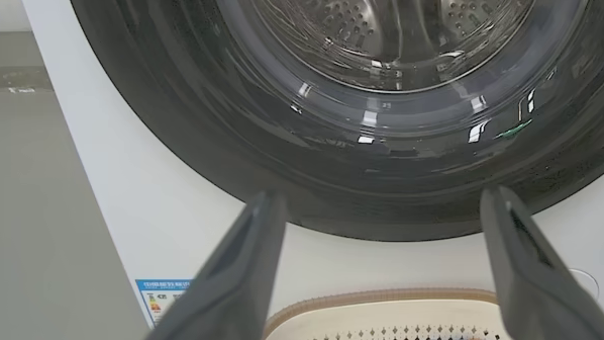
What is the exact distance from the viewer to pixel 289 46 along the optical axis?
43.5cm

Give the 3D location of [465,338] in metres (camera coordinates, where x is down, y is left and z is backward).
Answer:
(0.180, -0.173, -0.528)

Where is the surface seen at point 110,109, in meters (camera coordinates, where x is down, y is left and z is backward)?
(-0.052, 0.159, -0.455)

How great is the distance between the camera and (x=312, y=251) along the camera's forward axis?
0.533 metres

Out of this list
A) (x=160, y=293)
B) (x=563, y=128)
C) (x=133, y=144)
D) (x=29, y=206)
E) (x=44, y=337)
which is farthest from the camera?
(x=29, y=206)

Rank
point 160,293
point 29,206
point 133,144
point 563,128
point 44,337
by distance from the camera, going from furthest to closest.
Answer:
1. point 29,206
2. point 44,337
3. point 160,293
4. point 133,144
5. point 563,128

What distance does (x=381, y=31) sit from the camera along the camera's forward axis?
0.434 metres

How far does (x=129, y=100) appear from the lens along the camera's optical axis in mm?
418

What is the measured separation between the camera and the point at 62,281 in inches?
30.87

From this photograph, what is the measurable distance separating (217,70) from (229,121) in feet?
0.141

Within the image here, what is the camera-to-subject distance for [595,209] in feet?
1.531

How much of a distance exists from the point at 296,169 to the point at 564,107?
0.230 meters

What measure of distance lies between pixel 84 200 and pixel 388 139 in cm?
65.4

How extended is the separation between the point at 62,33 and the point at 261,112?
0.164 meters

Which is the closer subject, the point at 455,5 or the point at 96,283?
the point at 455,5

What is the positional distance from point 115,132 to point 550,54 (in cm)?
38.0

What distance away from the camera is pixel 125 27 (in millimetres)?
385

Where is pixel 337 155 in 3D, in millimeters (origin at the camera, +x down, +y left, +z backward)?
(-12, -31, -438)

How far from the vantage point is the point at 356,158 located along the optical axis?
438 millimetres

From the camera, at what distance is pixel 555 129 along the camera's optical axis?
383 mm

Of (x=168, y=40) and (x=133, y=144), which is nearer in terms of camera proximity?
(x=168, y=40)

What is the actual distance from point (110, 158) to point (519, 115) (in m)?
0.364

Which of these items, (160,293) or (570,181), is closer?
(570,181)
